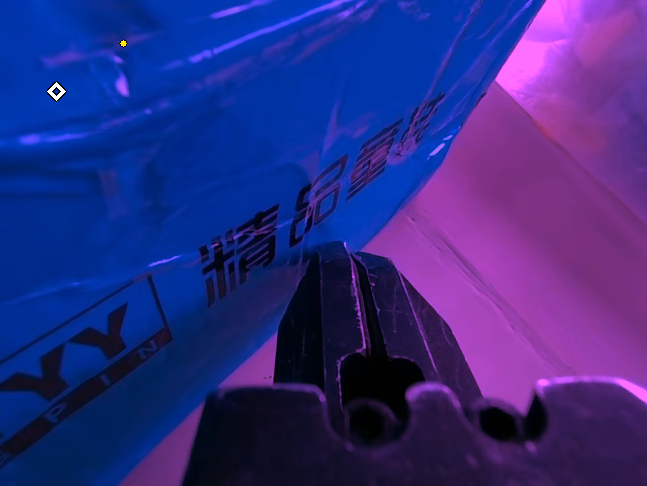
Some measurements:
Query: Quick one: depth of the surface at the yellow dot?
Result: 1.8 in.
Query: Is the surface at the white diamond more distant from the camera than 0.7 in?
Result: Yes.
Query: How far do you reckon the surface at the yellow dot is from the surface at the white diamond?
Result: 0.4 in.
